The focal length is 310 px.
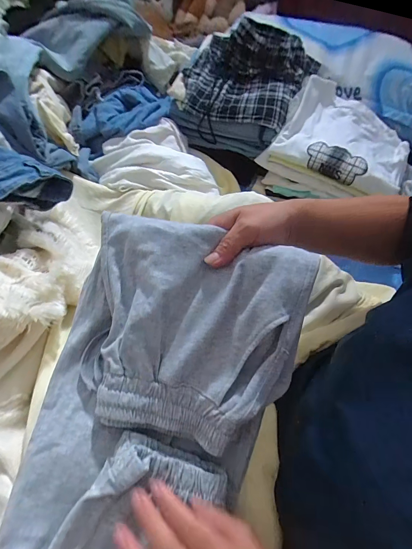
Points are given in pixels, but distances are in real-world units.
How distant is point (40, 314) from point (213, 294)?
0.218 meters

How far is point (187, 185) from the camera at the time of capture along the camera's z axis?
0.621 meters

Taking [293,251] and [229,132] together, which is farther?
[229,132]

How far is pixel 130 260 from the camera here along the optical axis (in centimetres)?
33.1

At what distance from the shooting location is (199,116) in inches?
26.37

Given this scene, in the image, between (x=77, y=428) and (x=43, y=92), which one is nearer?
(x=77, y=428)

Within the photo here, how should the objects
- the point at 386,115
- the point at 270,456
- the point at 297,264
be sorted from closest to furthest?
the point at 297,264
the point at 270,456
the point at 386,115

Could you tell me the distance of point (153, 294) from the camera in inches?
12.13

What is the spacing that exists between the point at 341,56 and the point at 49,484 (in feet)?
3.602

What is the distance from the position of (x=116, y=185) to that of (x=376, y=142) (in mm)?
544

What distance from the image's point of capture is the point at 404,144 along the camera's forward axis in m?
0.690

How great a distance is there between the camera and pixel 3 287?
0.383 meters

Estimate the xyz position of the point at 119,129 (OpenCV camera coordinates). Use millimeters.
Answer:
(-183, -309, 657)

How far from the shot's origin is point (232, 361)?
31.1cm

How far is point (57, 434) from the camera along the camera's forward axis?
1.016ft

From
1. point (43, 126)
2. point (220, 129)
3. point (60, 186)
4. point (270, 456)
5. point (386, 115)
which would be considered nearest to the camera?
point (270, 456)

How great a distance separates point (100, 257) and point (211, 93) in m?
0.511

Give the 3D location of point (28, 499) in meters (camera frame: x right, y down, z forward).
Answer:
(-0.164, 0.208, 0.286)

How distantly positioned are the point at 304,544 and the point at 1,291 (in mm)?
433

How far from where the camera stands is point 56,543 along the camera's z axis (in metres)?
0.252

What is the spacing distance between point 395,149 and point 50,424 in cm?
80.6

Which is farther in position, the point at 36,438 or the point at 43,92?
the point at 43,92

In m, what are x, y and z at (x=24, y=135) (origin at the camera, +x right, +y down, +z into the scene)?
(-0.299, -0.229, 0.510)
